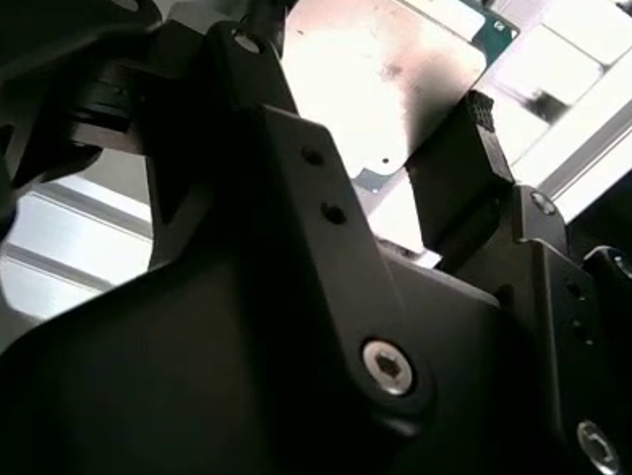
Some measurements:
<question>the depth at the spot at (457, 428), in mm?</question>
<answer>79 millimetres</answer>
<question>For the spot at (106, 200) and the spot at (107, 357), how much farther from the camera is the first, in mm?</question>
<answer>170 millimetres</answer>
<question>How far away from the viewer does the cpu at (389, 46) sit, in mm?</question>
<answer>145 millimetres</answer>
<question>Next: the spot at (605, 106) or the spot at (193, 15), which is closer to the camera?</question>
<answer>The spot at (193, 15)</answer>
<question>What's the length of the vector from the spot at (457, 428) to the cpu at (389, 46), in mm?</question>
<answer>94 millimetres</answer>
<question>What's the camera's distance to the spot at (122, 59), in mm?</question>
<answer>106 millimetres</answer>
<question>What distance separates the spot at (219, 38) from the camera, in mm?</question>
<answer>111 millimetres</answer>
